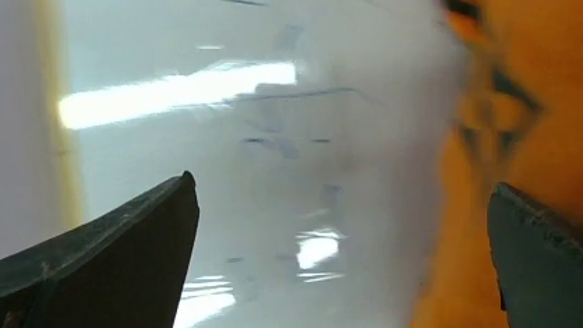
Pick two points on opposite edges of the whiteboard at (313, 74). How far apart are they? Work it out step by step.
True size ≈ 19.5 cm
Edge pixels: (58, 93), (459, 64)
Size in the image = √((459 − 58)² + (93 − 64)²) = 402 px
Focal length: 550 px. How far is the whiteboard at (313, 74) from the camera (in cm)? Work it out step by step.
Depth = focal length × true size / size in the image = 550 × 19.5 / 402 = 26.7 cm
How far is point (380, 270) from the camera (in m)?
0.28
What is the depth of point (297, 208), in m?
0.27
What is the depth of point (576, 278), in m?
0.09
